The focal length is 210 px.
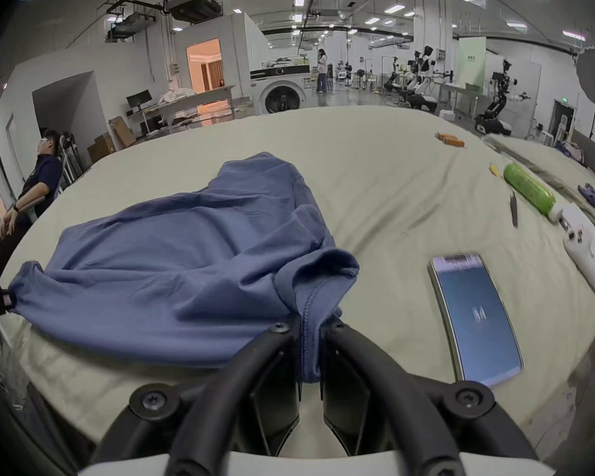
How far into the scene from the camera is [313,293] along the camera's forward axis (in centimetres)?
12.0

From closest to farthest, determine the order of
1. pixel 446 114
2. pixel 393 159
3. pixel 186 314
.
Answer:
1. pixel 186 314
2. pixel 393 159
3. pixel 446 114

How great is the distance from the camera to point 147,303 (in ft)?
0.475

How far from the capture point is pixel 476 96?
107.81 inches

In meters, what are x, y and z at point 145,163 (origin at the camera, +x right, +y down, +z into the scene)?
(-0.548, -0.252, 0.602)

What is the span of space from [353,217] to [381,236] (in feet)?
0.160

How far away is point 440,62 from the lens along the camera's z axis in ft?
12.624

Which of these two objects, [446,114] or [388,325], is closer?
[388,325]

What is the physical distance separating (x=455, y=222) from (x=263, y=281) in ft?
0.907

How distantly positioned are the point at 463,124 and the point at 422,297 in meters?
4.696

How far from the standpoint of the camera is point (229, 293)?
13.2 cm

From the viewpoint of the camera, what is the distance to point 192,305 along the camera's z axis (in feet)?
0.441

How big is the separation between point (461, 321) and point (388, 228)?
0.480 ft

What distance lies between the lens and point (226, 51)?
450.9 cm

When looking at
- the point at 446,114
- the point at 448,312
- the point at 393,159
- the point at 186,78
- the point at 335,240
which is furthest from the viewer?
the point at 186,78

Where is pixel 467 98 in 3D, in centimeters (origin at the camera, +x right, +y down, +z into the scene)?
(425.4, -347.8, 334.5)

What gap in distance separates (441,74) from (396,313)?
534.9cm

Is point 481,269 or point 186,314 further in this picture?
point 481,269

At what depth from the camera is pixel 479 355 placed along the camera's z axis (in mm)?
121

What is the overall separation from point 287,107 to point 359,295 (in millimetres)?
2223

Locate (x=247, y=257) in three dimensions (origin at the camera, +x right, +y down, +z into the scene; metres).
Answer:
(-0.036, 0.014, 0.151)

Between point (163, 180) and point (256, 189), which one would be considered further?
point (163, 180)

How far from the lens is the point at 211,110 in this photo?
5.093 meters
